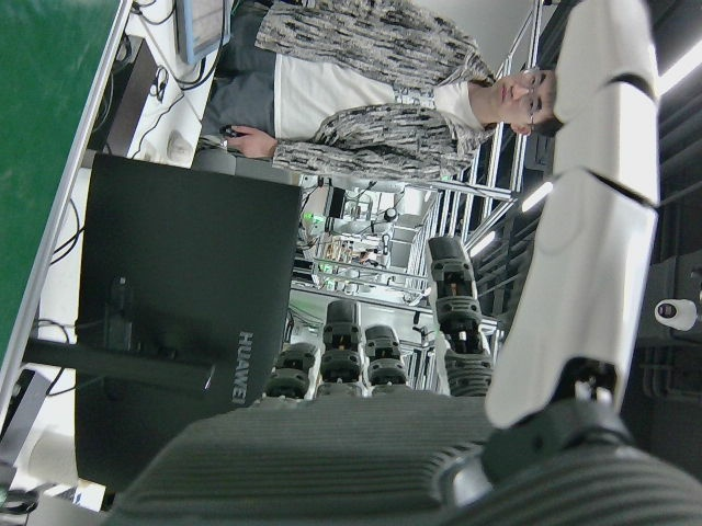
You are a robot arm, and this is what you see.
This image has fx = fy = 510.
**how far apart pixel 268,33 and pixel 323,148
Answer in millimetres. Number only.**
361

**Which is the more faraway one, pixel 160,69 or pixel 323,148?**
pixel 323,148

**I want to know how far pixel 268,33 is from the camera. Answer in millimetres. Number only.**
1470

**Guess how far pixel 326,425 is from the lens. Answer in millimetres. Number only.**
115

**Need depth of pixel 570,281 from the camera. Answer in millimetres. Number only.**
94

